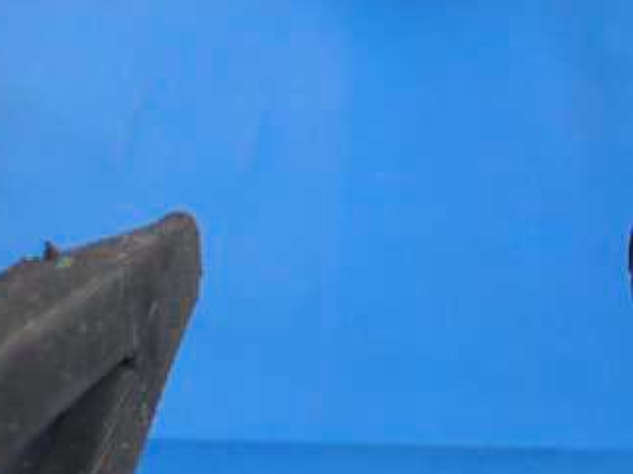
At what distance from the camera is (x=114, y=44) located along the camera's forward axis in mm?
571

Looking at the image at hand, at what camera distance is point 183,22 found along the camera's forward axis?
0.58 meters

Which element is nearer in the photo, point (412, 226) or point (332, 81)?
point (412, 226)

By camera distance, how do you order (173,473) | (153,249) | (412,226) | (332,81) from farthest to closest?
(332,81), (412,226), (173,473), (153,249)

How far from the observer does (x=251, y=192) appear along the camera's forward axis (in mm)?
513

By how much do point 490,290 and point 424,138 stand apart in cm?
8.4

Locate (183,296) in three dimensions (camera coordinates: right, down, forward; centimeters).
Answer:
(-1.7, 0.8, 16.4)

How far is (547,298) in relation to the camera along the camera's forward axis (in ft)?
1.56

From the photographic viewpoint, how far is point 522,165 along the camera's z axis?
52.0 centimetres

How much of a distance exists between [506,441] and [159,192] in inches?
6.92

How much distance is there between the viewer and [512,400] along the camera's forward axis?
449 mm

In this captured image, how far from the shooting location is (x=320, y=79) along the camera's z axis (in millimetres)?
553

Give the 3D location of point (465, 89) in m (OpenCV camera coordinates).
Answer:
(0.066, -0.066, 0.549)

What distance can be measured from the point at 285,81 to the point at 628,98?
0.15 meters

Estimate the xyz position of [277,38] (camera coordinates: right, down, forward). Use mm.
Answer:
(-18, -91, 571)

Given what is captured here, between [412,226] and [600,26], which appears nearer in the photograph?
[412,226]

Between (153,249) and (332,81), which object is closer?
(153,249)

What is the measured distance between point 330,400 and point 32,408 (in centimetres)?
33.9

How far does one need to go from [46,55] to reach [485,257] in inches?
8.72

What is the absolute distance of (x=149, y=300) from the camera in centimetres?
14.8

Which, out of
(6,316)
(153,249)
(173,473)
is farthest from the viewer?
(173,473)

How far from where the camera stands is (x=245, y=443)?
0.44 m
